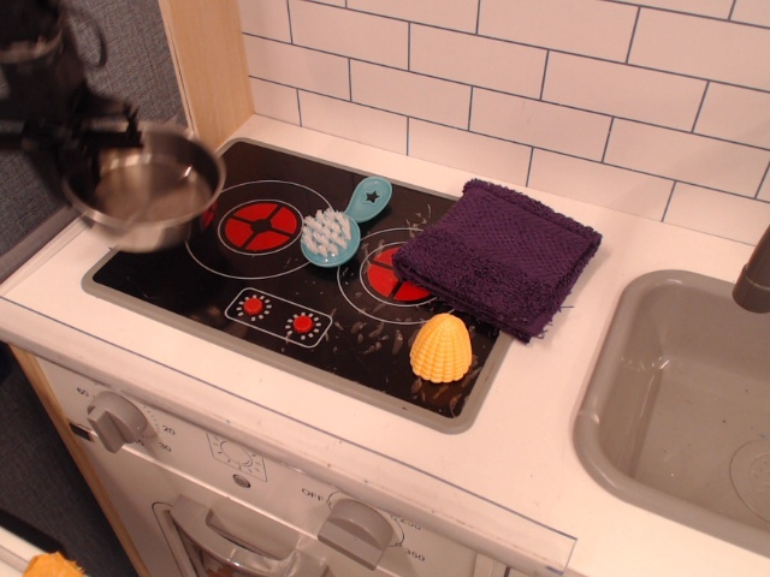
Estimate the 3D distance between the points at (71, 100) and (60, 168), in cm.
5.2
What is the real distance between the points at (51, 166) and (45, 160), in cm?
0.7
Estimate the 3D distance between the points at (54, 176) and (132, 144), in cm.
5.5
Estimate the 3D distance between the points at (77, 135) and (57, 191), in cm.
4.6
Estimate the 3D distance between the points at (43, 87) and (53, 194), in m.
0.079
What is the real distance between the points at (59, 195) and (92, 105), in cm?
6.7
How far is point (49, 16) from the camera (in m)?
0.397
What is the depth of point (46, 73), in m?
0.406
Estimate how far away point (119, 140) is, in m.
0.448
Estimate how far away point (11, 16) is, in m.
0.382
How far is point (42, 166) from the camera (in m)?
0.449
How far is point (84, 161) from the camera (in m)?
0.448
